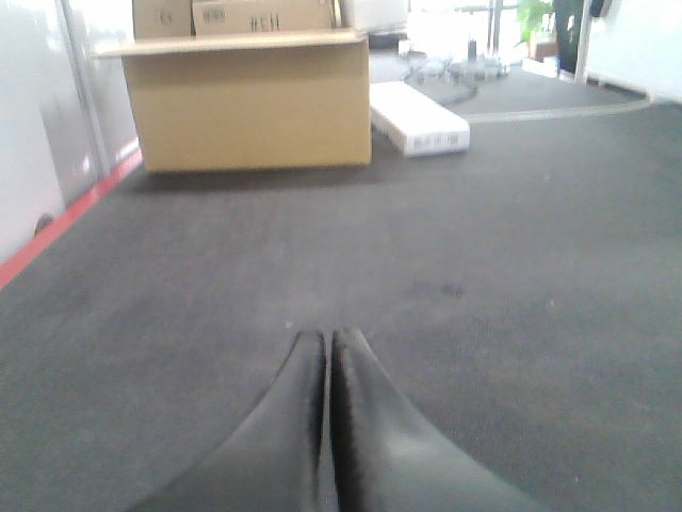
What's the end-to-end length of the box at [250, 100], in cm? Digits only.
45
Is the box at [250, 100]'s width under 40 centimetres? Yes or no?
yes
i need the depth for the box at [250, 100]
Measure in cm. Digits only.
100
